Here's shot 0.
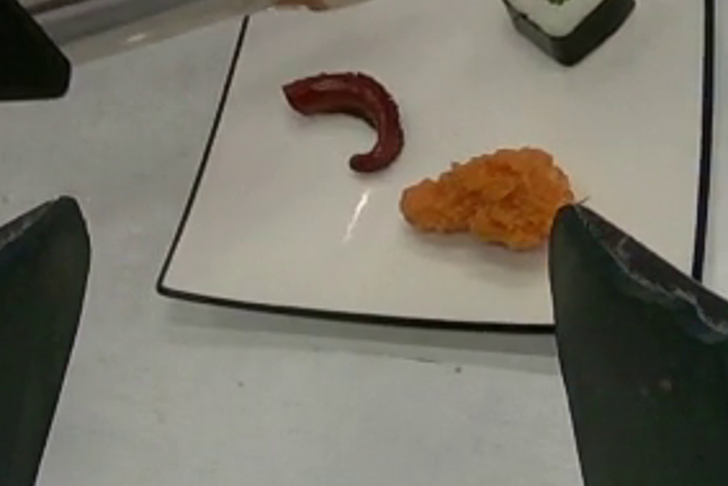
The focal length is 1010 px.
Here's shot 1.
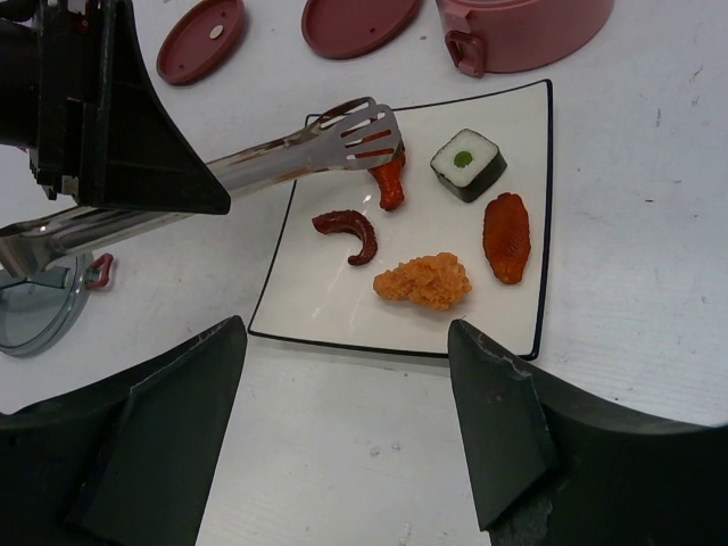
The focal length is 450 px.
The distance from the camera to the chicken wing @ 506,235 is 29.6 centimetres.
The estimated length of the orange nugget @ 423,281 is 6.4 centimetres.
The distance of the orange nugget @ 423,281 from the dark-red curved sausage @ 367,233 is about 8.1 centimetres.
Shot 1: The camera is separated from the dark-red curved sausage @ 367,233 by 34.9 centimetres.
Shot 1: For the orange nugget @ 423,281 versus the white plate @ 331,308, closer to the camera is the orange nugget.
